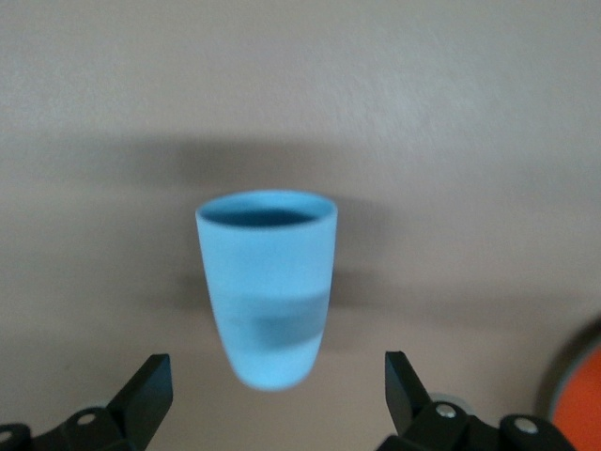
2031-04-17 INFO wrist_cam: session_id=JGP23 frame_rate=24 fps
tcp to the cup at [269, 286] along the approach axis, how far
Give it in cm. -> 2.7
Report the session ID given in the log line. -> The session ID is JGP23.
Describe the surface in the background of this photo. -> It is a plain, smooth greyish-beige surface with soft shadows on it.
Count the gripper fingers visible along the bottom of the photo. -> Two
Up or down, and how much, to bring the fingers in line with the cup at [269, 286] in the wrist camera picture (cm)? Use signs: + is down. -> -2.6
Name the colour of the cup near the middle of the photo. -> Light blue
